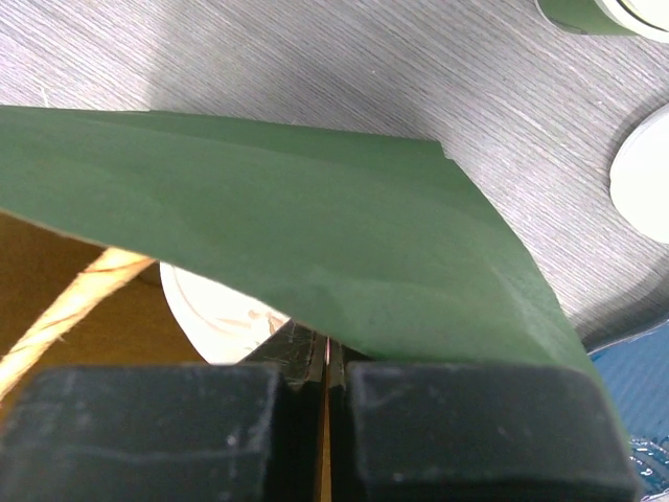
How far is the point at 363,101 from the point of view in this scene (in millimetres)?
270

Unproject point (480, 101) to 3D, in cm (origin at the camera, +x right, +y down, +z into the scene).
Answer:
(9.2, -9.5, 26.0)

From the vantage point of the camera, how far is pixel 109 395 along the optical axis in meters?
0.032

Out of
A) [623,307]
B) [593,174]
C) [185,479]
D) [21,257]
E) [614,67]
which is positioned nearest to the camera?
[185,479]

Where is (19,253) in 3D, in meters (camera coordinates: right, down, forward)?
(-0.156, 0.002, 0.199)

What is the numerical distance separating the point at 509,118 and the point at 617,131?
6.6 centimetres

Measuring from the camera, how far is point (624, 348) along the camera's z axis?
30.0cm

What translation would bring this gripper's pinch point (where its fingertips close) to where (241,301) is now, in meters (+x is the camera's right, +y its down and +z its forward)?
(-0.035, 0.003, 0.015)

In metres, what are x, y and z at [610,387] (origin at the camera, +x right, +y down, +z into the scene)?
(0.214, 0.107, 0.315)

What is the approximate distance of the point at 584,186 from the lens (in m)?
0.269

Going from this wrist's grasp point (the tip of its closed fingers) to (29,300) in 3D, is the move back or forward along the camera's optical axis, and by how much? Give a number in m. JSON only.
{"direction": "forward", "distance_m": 0.045}

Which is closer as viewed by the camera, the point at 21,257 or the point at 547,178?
the point at 21,257

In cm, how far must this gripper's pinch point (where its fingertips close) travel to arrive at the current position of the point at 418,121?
16.8

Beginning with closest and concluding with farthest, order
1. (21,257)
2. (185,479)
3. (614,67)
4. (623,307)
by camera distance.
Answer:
(185,479) < (21,257) < (614,67) < (623,307)

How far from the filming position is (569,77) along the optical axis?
247mm

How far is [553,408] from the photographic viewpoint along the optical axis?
0.105 ft

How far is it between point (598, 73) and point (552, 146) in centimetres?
4.7

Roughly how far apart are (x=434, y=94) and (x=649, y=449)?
1.061ft

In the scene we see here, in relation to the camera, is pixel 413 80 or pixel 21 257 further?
pixel 413 80

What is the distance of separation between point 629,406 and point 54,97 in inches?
19.61

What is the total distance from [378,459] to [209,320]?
15.4 centimetres

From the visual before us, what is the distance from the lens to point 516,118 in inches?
10.24

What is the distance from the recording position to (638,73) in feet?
0.790

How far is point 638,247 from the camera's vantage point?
0.280m

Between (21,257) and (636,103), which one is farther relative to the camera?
(636,103)

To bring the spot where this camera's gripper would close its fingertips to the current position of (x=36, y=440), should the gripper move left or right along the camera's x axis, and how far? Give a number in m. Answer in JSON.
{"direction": "left", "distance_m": 0.020}

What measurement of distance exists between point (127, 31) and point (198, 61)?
5.2 centimetres
